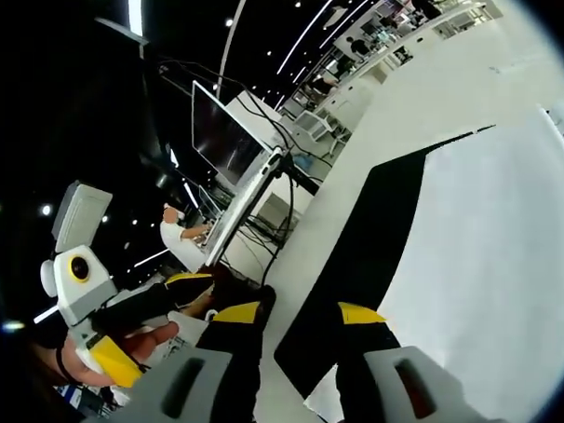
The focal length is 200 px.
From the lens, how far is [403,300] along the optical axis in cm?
11.8

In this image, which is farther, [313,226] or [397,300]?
[313,226]

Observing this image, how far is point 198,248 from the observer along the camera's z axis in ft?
6.422

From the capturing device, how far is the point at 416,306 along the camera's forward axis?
0.342ft

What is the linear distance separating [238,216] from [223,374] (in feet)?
0.991

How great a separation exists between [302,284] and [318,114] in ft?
10.393

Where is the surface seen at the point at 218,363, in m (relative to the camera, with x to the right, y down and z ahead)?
(-0.022, 0.050, 0.049)

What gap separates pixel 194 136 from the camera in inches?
21.30

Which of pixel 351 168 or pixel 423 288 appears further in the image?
pixel 351 168

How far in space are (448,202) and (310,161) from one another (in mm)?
3660

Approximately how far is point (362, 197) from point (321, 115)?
3081 millimetres

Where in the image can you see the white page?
[491,253]

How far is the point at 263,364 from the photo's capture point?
195 millimetres

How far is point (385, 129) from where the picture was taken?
34.6 cm

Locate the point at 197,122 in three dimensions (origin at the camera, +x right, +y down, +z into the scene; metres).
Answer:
(-0.224, -0.235, 0.448)

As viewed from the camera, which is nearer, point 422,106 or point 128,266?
point 422,106

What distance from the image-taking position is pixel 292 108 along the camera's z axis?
461.8cm

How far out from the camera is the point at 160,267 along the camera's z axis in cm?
464.2
